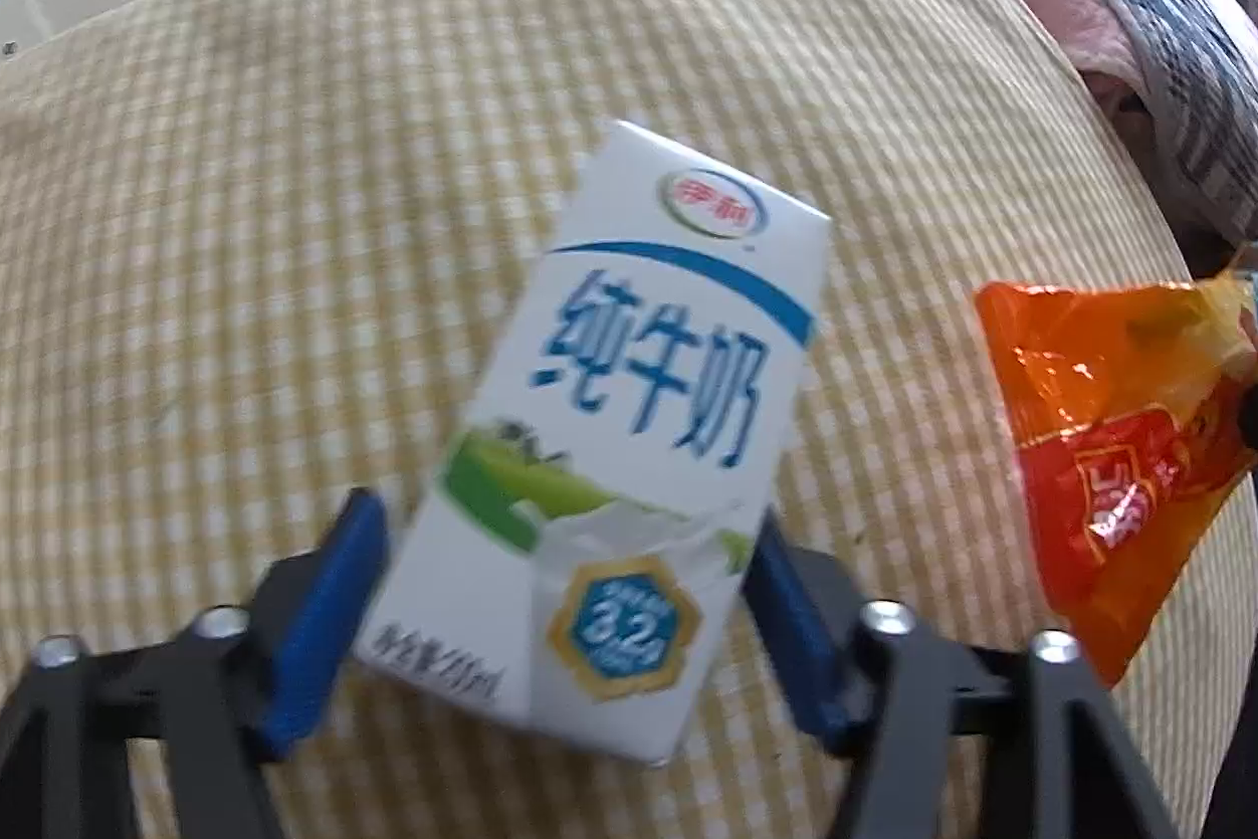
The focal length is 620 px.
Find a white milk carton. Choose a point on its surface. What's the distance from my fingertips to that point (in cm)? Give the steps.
Where the fingertips would meet: pixel (556, 501), depth: about 13.1 cm
White milk carton: pixel (559, 590), depth: about 8.5 cm
Forward = object depth - fingertip depth = 8.5 - 13.1 = -4.6 cm
Right of the fingertips: about 0.0 cm
Down from the fingertips: about 0.2 cm
Straight-line distance = sqrt(forward^2 + right^2 + down^2) = sqrt((-4.6)^2 + 0.0^2 + 0.2^2) = 4.6 cm
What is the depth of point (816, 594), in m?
0.080
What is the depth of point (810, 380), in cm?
14.3
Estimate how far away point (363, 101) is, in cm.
16.2
